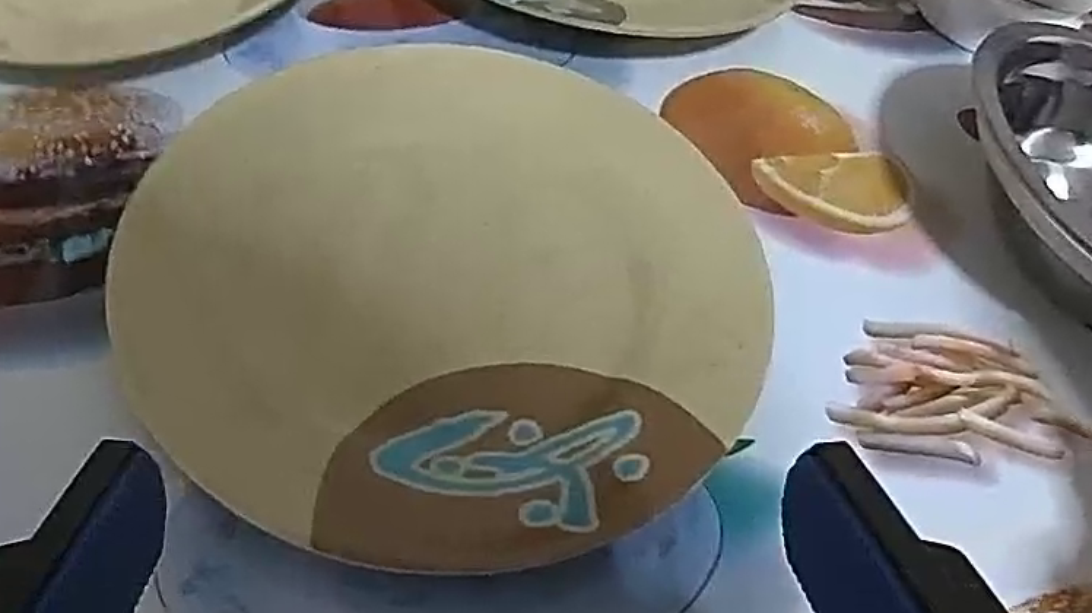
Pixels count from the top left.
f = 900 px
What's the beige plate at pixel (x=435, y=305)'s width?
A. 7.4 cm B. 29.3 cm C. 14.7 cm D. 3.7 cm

C. 14.7 cm

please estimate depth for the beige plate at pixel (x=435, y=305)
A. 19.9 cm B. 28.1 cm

A. 19.9 cm

